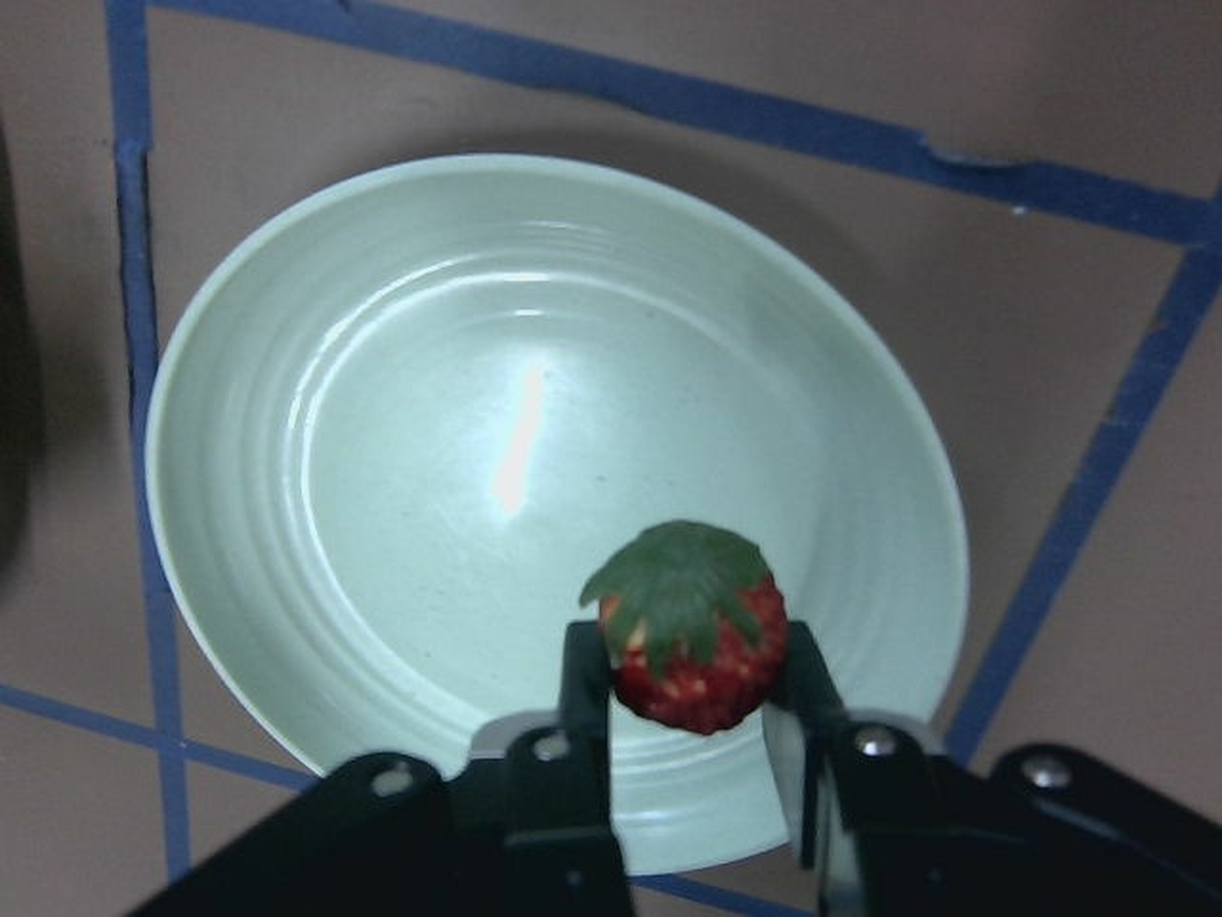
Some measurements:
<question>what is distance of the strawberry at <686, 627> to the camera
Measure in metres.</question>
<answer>About 0.127 metres.</answer>
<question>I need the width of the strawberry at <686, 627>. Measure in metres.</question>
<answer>About 0.028 metres.</answer>
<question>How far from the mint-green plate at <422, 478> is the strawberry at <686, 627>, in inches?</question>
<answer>About 4.7 inches.</answer>
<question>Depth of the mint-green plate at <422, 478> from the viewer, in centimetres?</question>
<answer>About 22.8 centimetres.</answer>
